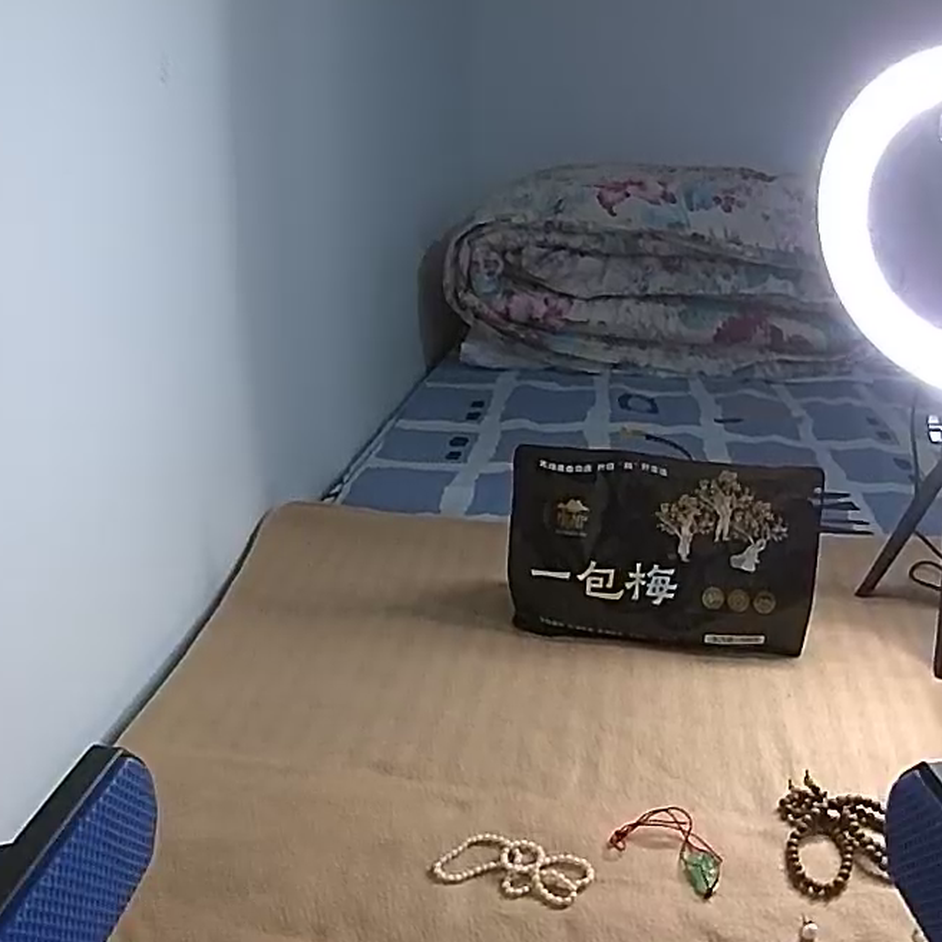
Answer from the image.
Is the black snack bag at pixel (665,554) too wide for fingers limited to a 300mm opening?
No.
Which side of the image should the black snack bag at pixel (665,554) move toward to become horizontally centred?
left
